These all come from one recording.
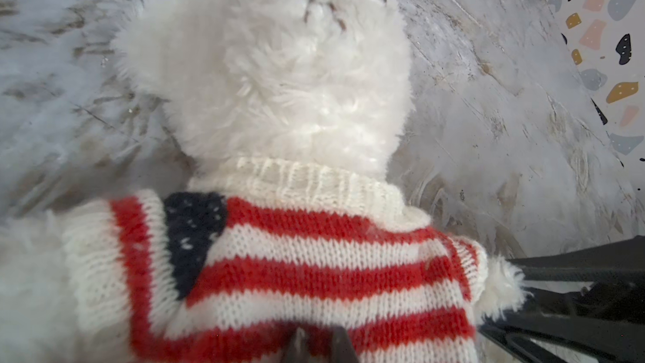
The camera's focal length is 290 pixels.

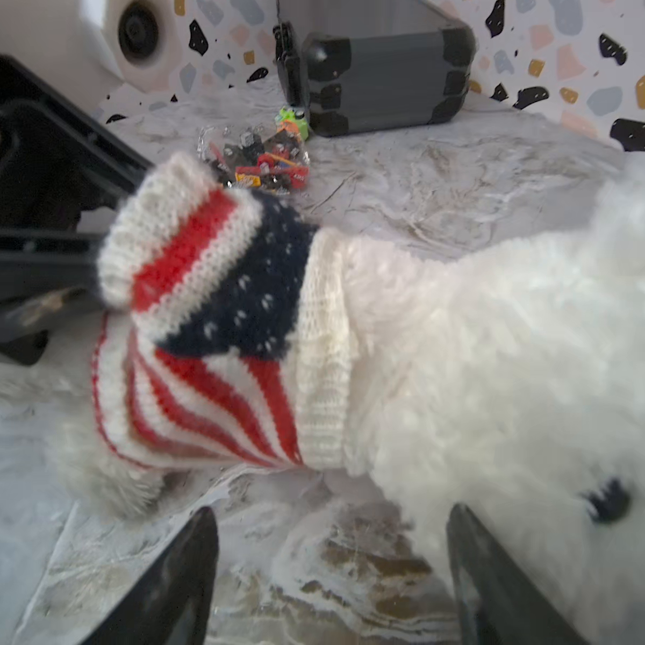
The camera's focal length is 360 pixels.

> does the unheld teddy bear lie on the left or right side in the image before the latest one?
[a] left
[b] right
a
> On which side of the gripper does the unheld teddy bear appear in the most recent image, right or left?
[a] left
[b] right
b
